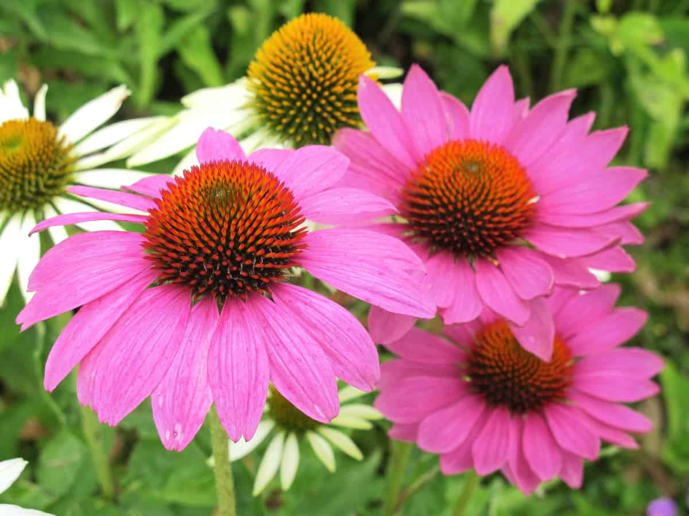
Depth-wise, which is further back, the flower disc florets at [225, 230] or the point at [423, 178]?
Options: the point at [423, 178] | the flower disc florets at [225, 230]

the point at [423, 178]

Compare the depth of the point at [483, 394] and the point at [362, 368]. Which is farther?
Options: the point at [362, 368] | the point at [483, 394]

the point at [483, 394]

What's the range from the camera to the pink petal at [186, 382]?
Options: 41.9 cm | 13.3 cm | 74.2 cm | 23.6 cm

23.6 cm

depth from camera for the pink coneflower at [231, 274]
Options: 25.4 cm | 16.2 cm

25.4 cm

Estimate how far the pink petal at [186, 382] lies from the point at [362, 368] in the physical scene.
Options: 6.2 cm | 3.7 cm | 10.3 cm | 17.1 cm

3.7 cm

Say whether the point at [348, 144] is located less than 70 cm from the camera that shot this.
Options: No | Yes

Yes

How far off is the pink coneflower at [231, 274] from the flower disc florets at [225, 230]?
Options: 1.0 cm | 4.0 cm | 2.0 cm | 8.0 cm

1.0 cm

